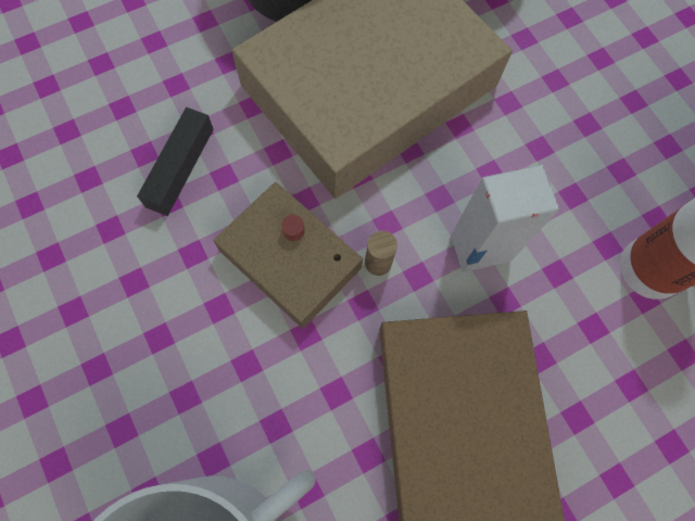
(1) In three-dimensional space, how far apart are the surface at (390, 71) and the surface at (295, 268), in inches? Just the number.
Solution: 5.8
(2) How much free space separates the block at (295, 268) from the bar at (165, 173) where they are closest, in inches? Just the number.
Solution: 1.7
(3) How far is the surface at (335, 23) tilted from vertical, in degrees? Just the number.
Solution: 90
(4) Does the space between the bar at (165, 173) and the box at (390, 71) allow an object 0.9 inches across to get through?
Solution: yes
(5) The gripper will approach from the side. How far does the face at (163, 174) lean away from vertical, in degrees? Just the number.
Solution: 90
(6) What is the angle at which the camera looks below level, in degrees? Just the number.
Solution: 72
